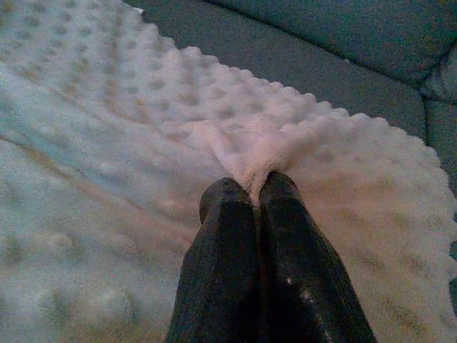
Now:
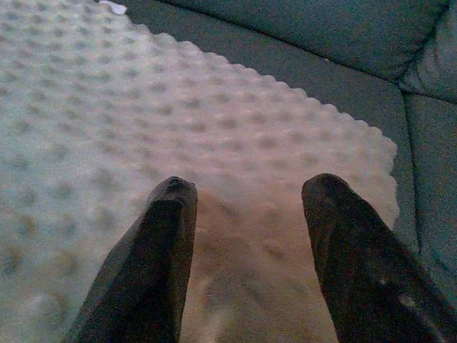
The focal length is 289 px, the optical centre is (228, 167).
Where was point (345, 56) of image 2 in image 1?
[366, 57]
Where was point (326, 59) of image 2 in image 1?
[346, 60]
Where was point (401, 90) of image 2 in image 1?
[422, 95]
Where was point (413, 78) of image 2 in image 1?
[436, 84]
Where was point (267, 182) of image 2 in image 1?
hidden
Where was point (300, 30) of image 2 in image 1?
[321, 29]
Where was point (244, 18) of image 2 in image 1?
[264, 14]
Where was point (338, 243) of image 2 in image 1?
on the gripper
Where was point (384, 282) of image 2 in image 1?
on the gripper
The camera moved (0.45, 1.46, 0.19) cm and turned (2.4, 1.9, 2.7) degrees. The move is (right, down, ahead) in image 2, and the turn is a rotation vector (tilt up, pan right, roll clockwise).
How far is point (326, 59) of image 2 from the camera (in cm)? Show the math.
In image 1: (346, 60)
Lens distortion: small
With the camera's turn undone = (346, 60) rotated by (-2.4, -1.9, -2.7) degrees = (329, 70)
Parallax in y = 70 - 59 = 11 px
Pixels from centre = 70 - 167 = -97 px
Depth = (focal length × move down - pixels from centre × move ahead) / parallax = (289 × 1.46 - (-97) × 0.19) / 11 = (421.94 - (-18.43)) / 11 = 440.37 / 11 = 40.0 cm
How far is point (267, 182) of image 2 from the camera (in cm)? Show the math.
In image 1: hidden, so can't triangulate
Estimated depth ≈ 14.0 cm
